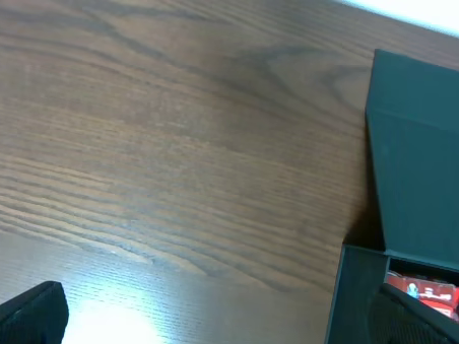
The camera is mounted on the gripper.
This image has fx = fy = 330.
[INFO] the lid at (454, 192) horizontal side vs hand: Right
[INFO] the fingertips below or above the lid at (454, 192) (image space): Below
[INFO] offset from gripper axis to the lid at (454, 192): 25.9cm to the right, then 9.2cm down
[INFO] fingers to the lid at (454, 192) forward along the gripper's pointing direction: 24.3cm
